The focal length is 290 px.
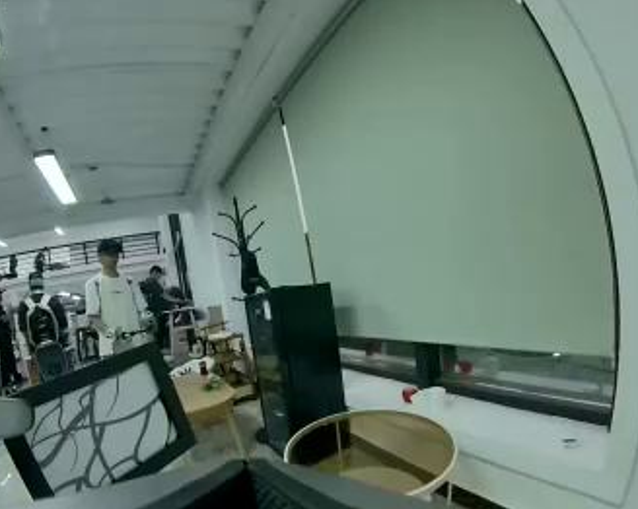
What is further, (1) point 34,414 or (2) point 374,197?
(2) point 374,197

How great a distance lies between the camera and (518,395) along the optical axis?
113.0 cm

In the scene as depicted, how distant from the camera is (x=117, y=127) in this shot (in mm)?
2394

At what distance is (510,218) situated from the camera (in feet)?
3.586

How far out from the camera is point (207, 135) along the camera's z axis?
121.28 inches

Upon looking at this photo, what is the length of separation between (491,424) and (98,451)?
1381 mm

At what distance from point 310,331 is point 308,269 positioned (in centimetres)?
75.1

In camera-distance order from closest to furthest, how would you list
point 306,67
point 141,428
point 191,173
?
point 141,428
point 306,67
point 191,173

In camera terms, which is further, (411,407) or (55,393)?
(411,407)

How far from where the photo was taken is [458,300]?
1286mm

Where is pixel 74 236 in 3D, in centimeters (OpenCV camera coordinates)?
(-403.0, -50.8, 396.9)

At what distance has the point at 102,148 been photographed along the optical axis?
2.591 m

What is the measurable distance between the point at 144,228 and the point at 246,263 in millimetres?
4032

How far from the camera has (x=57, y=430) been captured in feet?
0.439

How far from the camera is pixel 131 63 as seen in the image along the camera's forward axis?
1.796 m

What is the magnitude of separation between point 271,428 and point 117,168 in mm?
3368

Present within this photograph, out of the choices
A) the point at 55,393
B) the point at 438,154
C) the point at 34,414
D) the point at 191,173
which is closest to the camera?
the point at 34,414

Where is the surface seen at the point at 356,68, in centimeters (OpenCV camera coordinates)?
(24.5, -106.7, 165.3)

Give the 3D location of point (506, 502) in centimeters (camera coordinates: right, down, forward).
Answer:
(79.2, 88.9, 83.4)

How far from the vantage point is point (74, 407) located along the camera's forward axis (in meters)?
0.153

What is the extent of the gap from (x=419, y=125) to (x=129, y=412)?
1.544 meters

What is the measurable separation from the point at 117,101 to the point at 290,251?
1.990 meters
